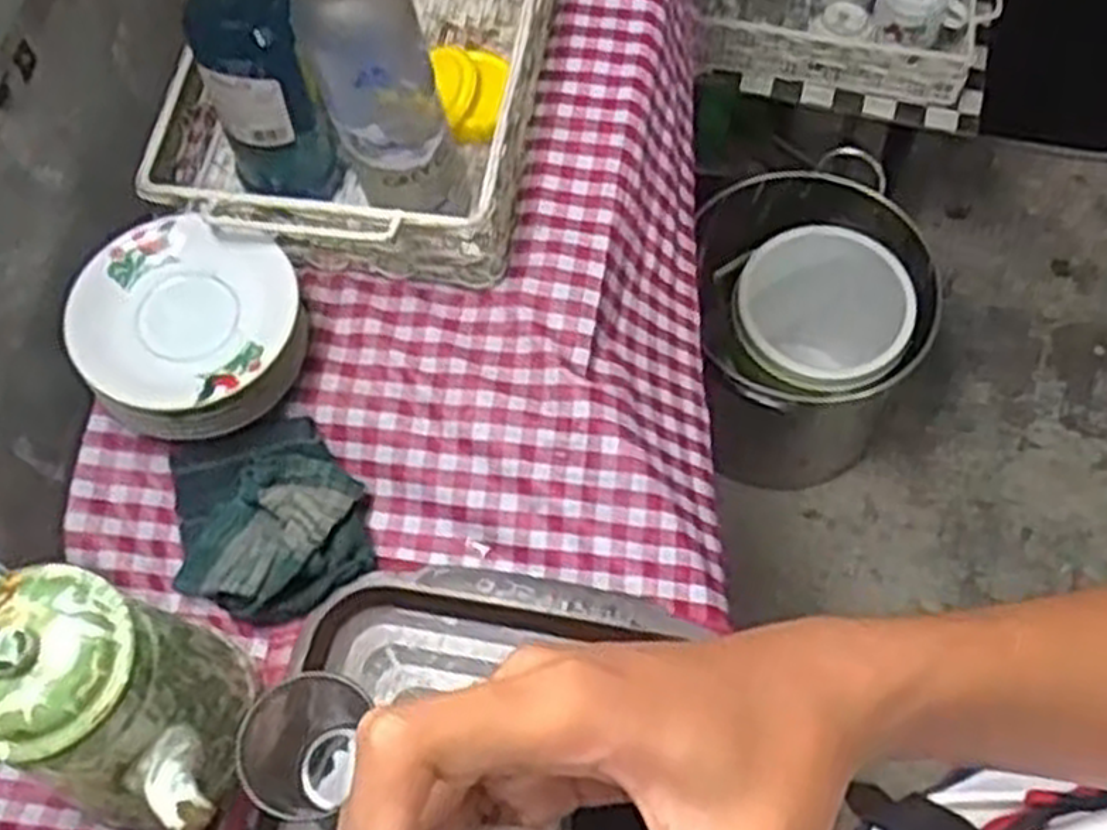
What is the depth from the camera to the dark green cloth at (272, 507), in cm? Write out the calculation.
Opposite edges: (279, 414), (277, 626)
Actual size across the line of sight ≈ 14.4 cm
Apparent size = √((279 - 277)² + (626 - 414)²) = 212 px
Focal length ≈ 1110 px
Distance = focal length · actual size / apparent size = 1110 · 14.4 / 212 = 75.4 cm
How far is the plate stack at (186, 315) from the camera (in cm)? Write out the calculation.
Opposite edges: (61, 327), (309, 327)
Actual size across the line of sight ≈ 17.2 cm
Apparent size = 309 - 61 = 248 px
Distance = focal length · actual size / apparent size = 1110 · 17.2 / 248 = 77.0 cm
